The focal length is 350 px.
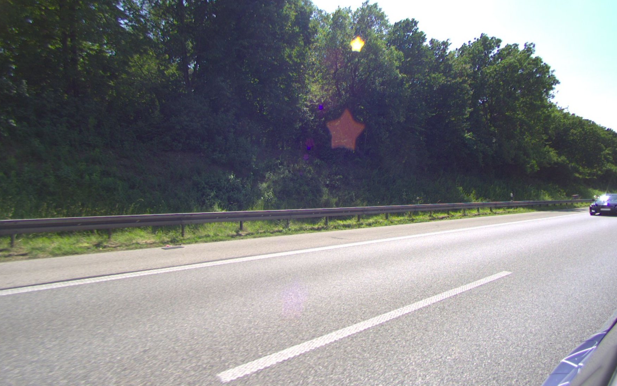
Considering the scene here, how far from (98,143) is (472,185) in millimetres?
30605

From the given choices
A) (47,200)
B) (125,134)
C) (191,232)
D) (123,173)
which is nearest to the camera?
(191,232)

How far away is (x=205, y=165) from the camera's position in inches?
677

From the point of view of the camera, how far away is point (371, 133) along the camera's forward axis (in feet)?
92.6

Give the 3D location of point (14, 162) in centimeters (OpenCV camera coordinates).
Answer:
(-1045, -103, 1192)

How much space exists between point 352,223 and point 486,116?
37862 mm

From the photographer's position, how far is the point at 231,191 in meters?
16.0

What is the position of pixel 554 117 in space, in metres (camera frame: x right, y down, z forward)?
(28.77, -8.48, 41.89)

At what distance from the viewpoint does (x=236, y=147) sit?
19.9 metres

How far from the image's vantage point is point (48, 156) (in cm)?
1307

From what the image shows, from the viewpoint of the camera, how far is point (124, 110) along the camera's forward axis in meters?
17.9

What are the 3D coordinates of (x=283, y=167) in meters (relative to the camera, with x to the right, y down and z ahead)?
(-1.50, -1.43, 20.47)

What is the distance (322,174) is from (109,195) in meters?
12.4

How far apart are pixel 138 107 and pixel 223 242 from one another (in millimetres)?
12977

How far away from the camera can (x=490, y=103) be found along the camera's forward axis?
162ft

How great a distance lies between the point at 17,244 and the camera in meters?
7.71

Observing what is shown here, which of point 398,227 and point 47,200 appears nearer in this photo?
point 47,200

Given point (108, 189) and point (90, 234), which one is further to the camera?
point (108, 189)

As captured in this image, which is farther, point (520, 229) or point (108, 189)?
point (520, 229)

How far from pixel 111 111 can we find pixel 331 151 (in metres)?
13.5

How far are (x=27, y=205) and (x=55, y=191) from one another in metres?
1.18

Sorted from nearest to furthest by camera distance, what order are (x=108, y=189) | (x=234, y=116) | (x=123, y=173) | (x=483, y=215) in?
(x=108, y=189) → (x=123, y=173) → (x=234, y=116) → (x=483, y=215)

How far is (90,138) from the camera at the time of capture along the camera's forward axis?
14.7m
